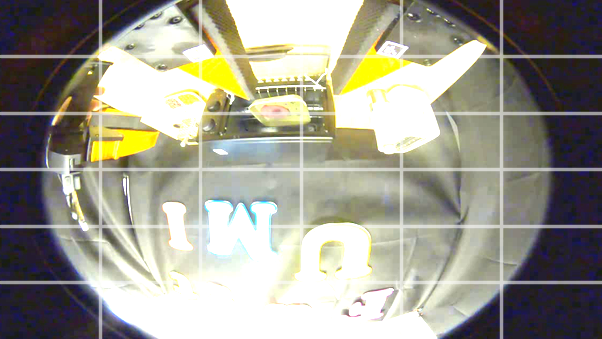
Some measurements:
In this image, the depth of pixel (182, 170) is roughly 75.5cm.
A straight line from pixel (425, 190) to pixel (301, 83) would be 73.2cm long.
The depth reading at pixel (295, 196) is 70.3cm.
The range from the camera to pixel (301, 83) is 41.9cm.
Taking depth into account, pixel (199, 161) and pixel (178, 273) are 87.8cm apart.
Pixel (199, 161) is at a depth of 75.4cm.
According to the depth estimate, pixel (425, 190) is 64.3cm from the camera.
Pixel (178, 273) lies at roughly 68.9cm from the camera.
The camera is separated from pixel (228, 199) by 71.9cm.
